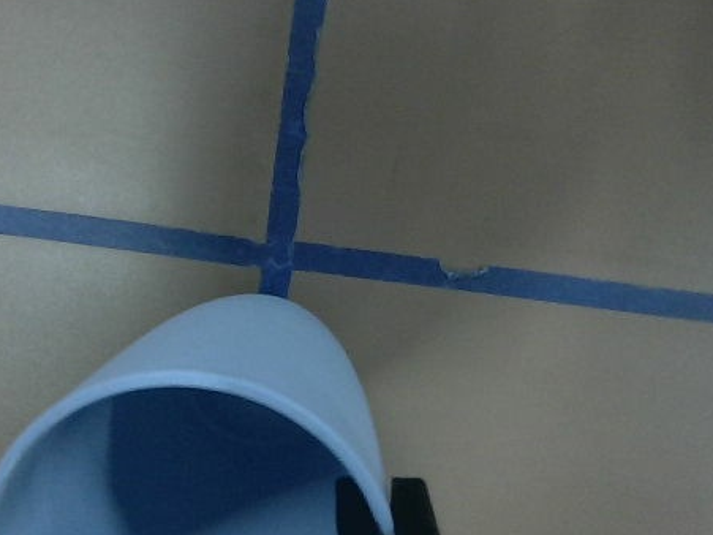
which one closer to camera, the spot at pixel (64, 491) or the spot at pixel (675, 86)?
=> The spot at pixel (64, 491).
What is the depth value of the spot at pixel (343, 344), in inches?
=> Approx. 9.5 inches.
Depth estimate for the spot at pixel (631, 358), please. Answer in inches.
=> Approx. 9.6 inches.
How far away from the viewer does the spot at pixel (696, 341) sit, in inches?
=> Approx. 9.6 inches.
How far back from the lens is the spot at pixel (524, 233), in inches?
=> Approx. 9.2 inches.
